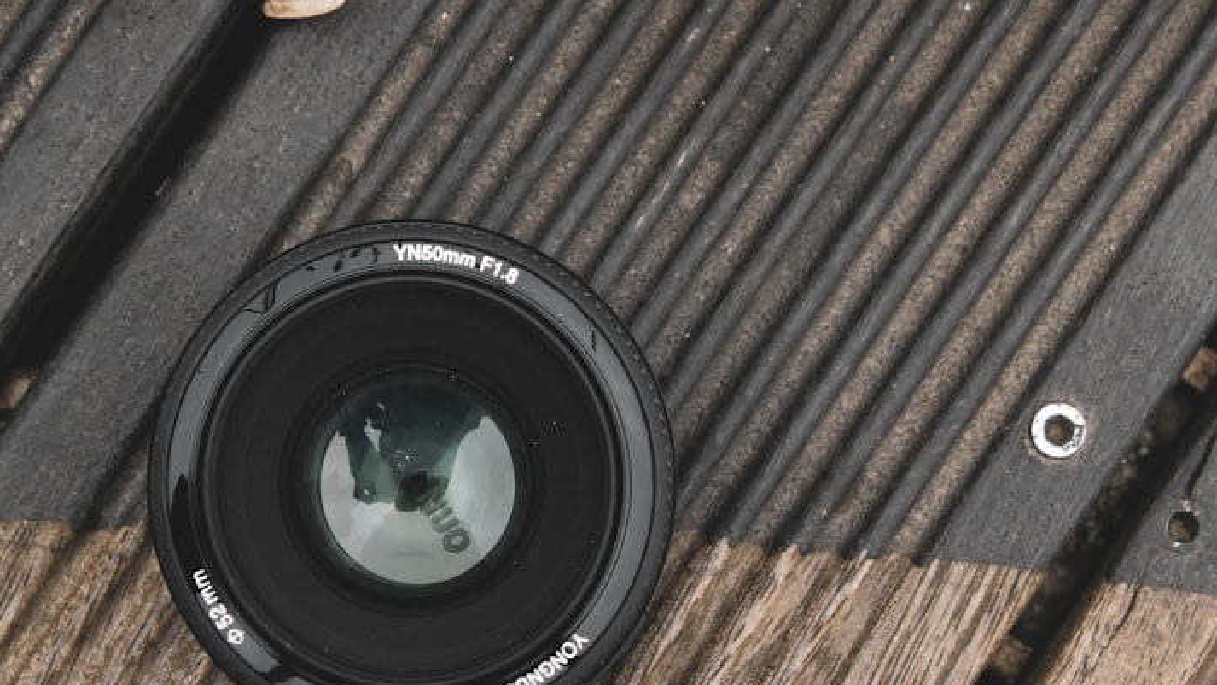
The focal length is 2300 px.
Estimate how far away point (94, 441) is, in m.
0.343
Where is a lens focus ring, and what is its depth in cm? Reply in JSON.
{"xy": [410, 484], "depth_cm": 33.5}
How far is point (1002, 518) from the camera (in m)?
0.339
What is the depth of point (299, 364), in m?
0.325
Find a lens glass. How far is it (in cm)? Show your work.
Location: (412, 479)
Edge pixels: (333, 564), (487, 397)
Apparent size = √((487 - 333)² + (564 - 397)²) = 227 px
Physical size ≈ 3.3 cm
Depth = focal length · physical size / apparent size = 2300 · 3.3 / 227 = 33.4 cm
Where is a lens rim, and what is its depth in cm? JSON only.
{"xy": [538, 651], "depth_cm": 31.5}
